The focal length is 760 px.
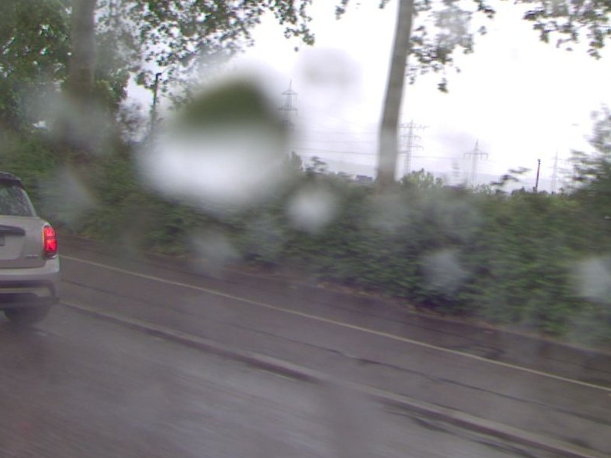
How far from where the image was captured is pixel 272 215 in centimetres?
1256

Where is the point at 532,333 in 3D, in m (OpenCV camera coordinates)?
(3.02, 1.33, 9.80)

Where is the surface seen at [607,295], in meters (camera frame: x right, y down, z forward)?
(3.76, 0.81, 9.09)

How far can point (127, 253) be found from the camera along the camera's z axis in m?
13.8

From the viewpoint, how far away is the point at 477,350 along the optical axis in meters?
8.40

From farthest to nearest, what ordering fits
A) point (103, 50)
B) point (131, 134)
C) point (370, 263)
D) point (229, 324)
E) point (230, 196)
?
point (103, 50), point (131, 134), point (230, 196), point (370, 263), point (229, 324)

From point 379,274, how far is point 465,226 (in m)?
1.48

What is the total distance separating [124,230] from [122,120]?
15.0ft

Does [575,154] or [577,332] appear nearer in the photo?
[577,332]

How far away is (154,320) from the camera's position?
853cm

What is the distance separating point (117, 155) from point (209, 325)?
30.9 feet

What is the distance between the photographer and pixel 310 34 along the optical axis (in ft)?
77.7

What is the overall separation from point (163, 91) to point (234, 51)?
5169mm

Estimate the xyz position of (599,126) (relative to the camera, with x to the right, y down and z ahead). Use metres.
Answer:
(4.13, -1.39, 10.25)

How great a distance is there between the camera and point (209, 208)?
521 inches

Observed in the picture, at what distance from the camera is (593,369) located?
850cm

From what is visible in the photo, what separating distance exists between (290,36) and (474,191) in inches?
571

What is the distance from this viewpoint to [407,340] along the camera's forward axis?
8628mm

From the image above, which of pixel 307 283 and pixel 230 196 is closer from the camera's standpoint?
pixel 307 283

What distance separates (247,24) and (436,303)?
834cm

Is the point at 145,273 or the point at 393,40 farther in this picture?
the point at 393,40

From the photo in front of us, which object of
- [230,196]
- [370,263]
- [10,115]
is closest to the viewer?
[370,263]

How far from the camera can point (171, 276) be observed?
11.7 meters
